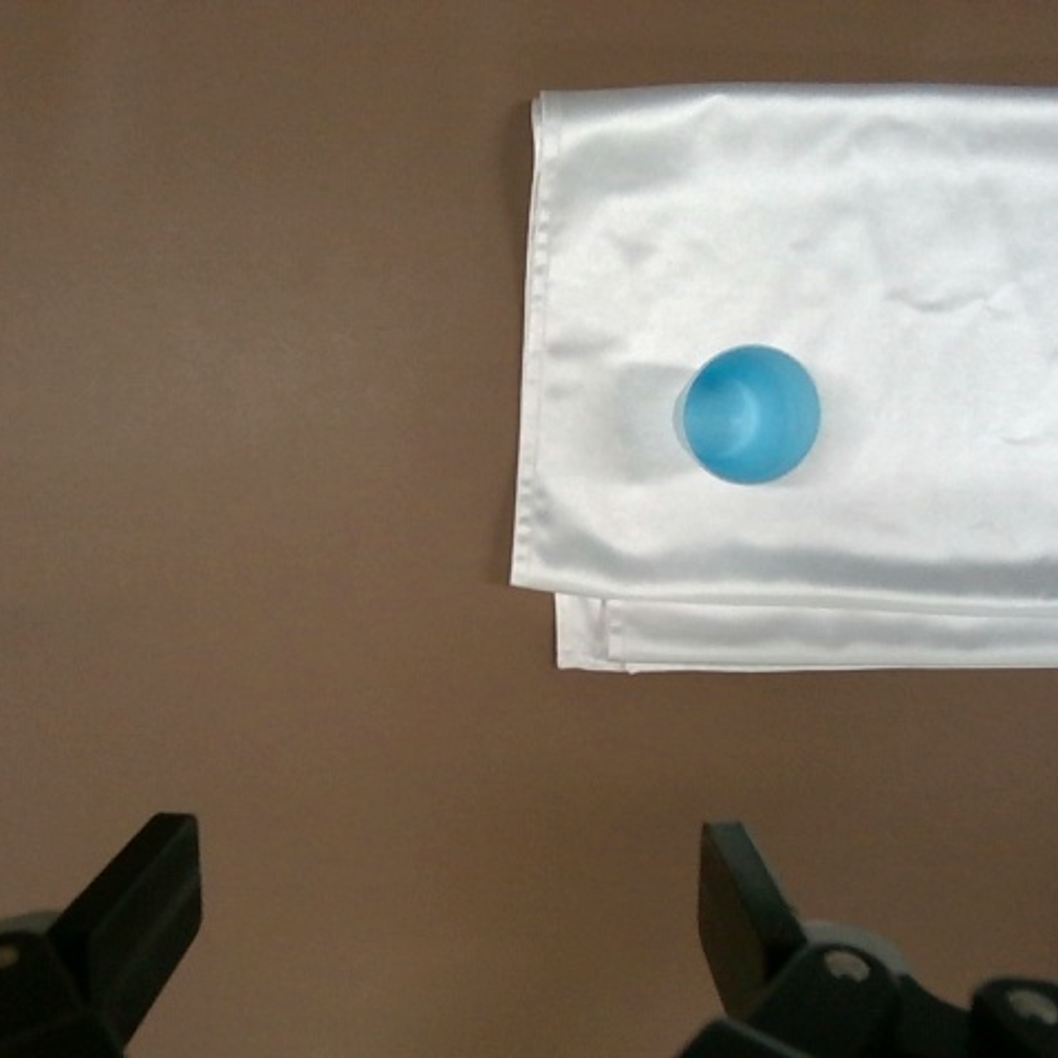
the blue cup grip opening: 75 mm
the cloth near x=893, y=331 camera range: 533 mm
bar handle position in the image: Not in frame
